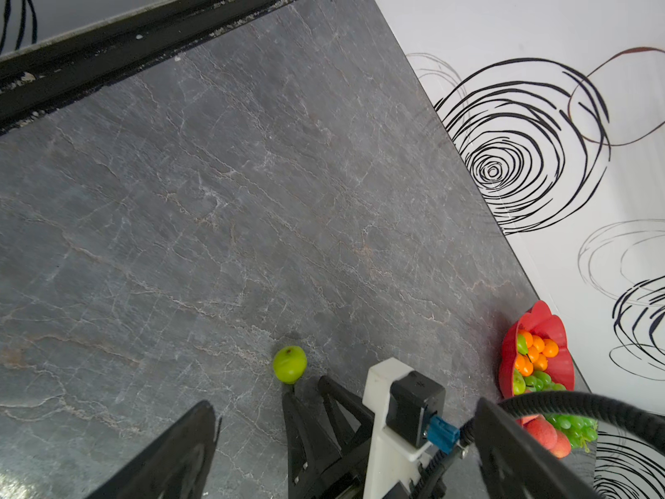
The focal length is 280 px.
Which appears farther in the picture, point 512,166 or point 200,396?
point 512,166

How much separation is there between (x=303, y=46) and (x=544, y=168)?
449mm

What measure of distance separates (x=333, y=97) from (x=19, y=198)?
0.30m

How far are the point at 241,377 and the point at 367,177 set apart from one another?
264 millimetres

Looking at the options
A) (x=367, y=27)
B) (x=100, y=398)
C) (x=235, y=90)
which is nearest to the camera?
(x=100, y=398)

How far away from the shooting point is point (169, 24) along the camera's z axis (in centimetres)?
27.8

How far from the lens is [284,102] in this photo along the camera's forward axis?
321 millimetres

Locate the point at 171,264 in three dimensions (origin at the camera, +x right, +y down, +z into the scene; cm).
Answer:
(-13.4, 1.2, 24.0)

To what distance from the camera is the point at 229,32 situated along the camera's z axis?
29.6cm

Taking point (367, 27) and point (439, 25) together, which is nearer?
point (367, 27)

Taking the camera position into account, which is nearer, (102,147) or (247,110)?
(102,147)

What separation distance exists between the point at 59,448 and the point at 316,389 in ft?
0.64

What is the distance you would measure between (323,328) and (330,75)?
0.969 feet

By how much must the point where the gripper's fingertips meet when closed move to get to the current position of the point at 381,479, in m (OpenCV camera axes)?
(0.030, 0.093, 0.092)

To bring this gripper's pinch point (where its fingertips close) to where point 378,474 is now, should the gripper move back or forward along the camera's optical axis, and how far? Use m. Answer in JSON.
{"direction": "forward", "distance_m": 0.091}

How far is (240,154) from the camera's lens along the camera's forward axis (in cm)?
28.4

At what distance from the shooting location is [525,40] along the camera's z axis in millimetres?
397

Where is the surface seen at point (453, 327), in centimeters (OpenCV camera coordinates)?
(19.2, 11.6, 43.0)

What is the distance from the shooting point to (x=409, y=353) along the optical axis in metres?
0.37

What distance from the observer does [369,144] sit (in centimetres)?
38.4

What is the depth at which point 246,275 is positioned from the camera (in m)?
0.27

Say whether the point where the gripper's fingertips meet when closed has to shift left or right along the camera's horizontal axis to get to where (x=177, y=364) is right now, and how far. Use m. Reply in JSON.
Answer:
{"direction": "left", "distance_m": 0.129}

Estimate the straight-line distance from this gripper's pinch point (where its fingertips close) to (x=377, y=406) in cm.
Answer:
10.9

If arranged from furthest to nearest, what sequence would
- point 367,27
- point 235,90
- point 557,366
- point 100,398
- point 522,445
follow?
point 557,366 → point 367,27 → point 235,90 → point 100,398 → point 522,445

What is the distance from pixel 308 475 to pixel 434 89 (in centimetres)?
55.7

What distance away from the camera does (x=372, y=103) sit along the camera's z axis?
397 mm

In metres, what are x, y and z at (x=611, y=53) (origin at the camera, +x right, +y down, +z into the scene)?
(0.373, -0.244, 0.357)
